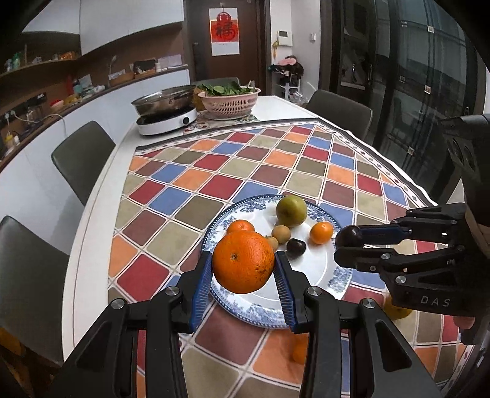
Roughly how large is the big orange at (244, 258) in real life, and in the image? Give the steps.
Actual span ~ 3.9 cm
Opposite edges: (225, 288), (260, 234)
Span in pixels = sqrt((260 - 225)**2 + (288 - 234)**2) = 64 px
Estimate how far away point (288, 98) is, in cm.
184.3
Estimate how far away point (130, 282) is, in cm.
22.9
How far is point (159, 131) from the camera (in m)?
0.583
